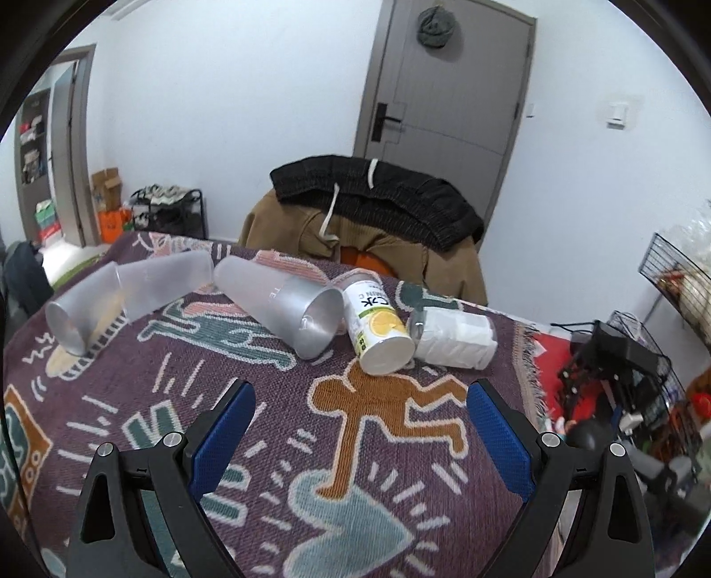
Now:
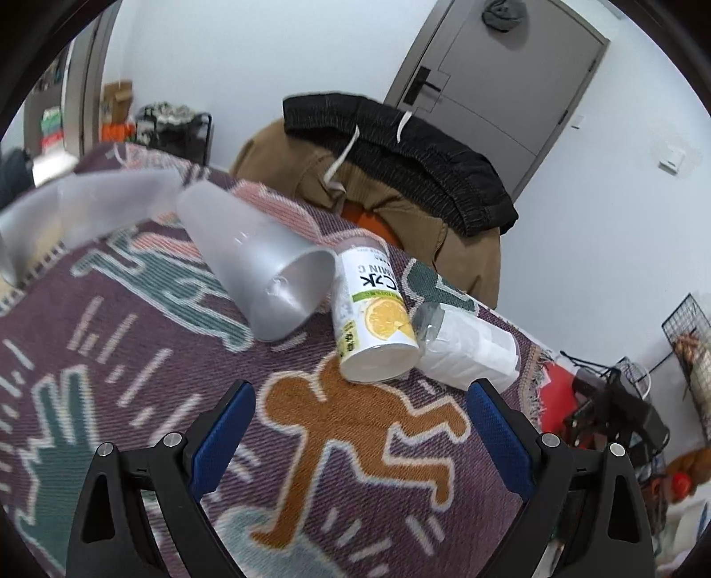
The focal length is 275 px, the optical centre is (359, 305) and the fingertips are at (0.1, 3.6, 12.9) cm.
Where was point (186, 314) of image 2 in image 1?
[243, 352]
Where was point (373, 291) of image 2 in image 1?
[371, 308]
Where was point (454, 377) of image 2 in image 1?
[447, 357]
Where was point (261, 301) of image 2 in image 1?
[297, 334]
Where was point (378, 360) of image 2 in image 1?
[386, 356]
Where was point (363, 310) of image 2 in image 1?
[367, 322]
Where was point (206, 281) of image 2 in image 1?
[252, 329]
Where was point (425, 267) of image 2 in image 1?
[413, 285]
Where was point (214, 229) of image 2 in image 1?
[250, 290]
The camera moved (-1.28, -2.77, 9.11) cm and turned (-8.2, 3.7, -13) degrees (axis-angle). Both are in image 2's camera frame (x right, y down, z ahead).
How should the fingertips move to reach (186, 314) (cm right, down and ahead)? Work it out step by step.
Match in image 1: (243, 352)
Lens distortion: too large to triangulate
Depth by eye ≈ 19.7 cm
Right of the camera ≈ -14.5 cm
Down from the camera ≈ 0.8 cm
From the fingertips = (right, down, depth) − fingertips = (-14.5, 0.8, 19.7) − (0.1, 3.6, 12.9) = (-14.6, -2.8, 6.8) cm
Is that point where the fingertips would close? no
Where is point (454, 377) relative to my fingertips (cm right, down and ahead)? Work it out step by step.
Match in image 1: (447, 357)
Lens distortion: small
With the camera's turn undone = (447, 357) rotated by (8.2, -3.7, 13) degrees = (417, 333)
Parallax in y = 333 − 377 = -44 px
Pixels from centre = 333 − 305 = 28 px
Depth = (focal length × move down − pixels from centre × move ahead) ÷ parallax = (275 × (-2.77) − 28 × 9.11) ÷ (-44) = (-761.75 − 255.08) ÷ (-44) = -1016.83 ÷ (-44) = 23.1 cm
Right of the camera ≈ 8.6 cm
Down from the camera ≈ 6.5 cm
From the fingertips = (right, down, depth) − fingertips = (8.6, 6.5, 23.1) − (0.1, 3.6, 12.9) = (8.5, 2.9, 10.2) cm
Is that point where the fingertips would close? no
